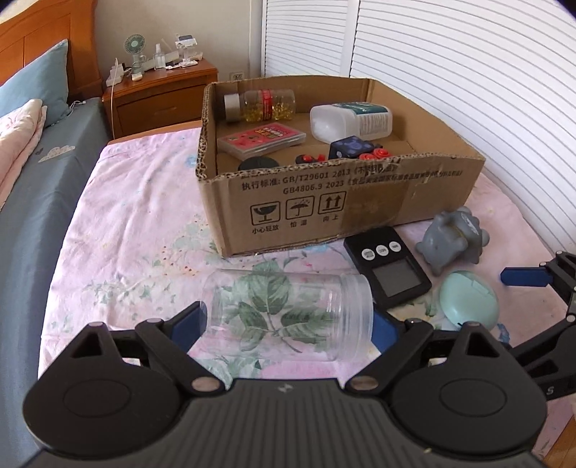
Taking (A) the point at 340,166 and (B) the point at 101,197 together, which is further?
(B) the point at 101,197

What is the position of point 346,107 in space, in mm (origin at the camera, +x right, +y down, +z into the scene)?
(71, -154, 275)

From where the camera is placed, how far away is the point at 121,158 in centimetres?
30.7

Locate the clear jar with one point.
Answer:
[288, 317]

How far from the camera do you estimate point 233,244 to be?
0.197m

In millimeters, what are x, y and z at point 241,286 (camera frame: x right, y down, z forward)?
(-22, 23, 135)

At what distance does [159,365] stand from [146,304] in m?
0.128

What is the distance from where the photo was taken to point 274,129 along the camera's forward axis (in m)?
0.302

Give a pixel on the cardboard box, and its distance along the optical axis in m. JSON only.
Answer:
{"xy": [324, 194], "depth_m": 0.181}

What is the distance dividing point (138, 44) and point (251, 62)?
658mm

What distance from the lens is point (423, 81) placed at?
1.555ft

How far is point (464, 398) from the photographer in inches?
1.78

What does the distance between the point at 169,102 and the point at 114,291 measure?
3.228 ft

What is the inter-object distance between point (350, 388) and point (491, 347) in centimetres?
5.4

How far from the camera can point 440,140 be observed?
0.821 feet

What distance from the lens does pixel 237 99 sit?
307mm

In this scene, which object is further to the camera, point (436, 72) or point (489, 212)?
point (436, 72)

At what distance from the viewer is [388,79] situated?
1.851 feet

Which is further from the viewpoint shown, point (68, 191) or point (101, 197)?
point (68, 191)

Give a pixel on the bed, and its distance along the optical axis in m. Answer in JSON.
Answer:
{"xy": [136, 230], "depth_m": 0.226}
